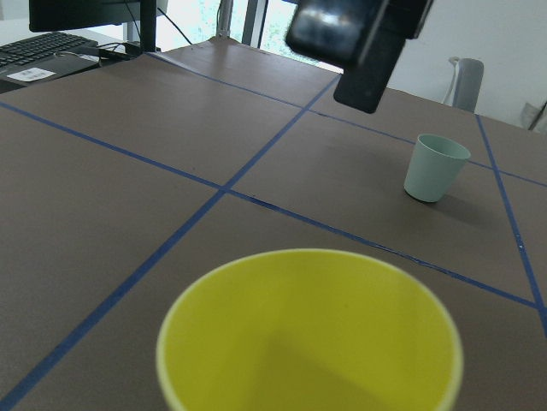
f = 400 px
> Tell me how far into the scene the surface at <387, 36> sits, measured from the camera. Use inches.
Approximately 7.3 in.
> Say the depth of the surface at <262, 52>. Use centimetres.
Approximately 116.7 cm.
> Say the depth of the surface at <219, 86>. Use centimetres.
Approximately 84.3 cm.
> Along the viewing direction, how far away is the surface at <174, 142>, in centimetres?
Approximately 59.9 cm.
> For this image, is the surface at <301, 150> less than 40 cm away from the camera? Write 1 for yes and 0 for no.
0
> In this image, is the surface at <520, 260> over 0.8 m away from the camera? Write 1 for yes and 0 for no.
0
